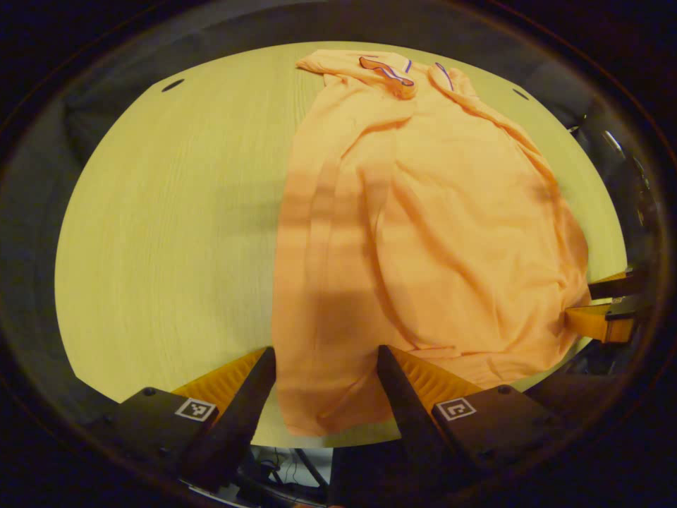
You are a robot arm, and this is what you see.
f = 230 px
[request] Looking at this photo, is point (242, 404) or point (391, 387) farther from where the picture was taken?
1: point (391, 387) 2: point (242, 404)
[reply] 1
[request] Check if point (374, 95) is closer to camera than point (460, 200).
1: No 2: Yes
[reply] 1
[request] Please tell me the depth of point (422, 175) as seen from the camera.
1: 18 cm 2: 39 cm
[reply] 1
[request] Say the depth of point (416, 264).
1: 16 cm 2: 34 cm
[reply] 1
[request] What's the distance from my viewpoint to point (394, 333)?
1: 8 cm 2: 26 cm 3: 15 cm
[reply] 3
